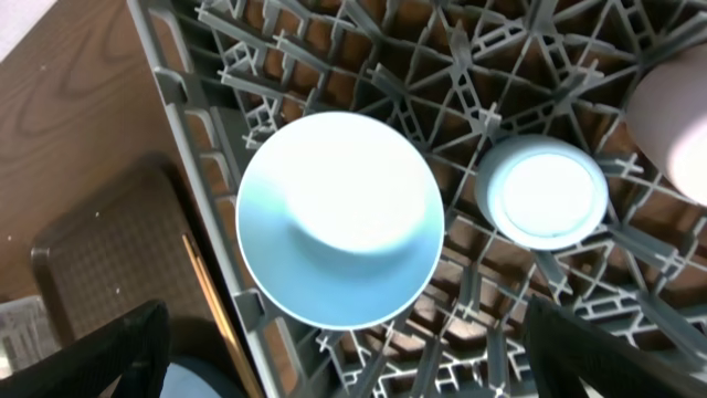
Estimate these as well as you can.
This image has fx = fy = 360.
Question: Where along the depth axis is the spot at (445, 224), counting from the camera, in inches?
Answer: 12

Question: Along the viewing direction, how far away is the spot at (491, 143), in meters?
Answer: 0.28

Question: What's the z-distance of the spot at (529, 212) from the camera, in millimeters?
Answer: 188

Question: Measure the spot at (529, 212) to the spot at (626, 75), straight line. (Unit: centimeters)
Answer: 15

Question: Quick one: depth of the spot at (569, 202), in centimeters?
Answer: 18

